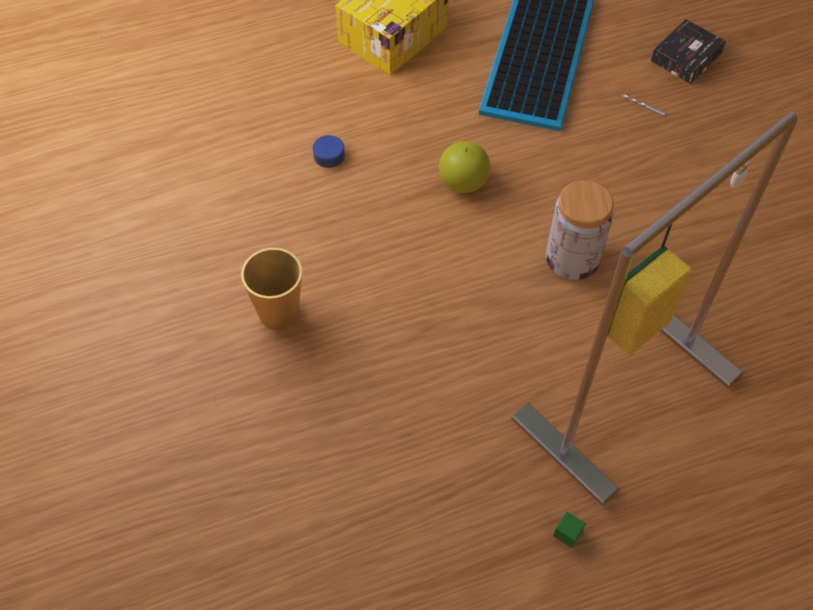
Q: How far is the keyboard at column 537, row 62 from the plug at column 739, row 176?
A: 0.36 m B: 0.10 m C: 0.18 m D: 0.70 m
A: D
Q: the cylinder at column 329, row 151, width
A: 0.05 m
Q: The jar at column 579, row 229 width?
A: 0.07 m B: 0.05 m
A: A
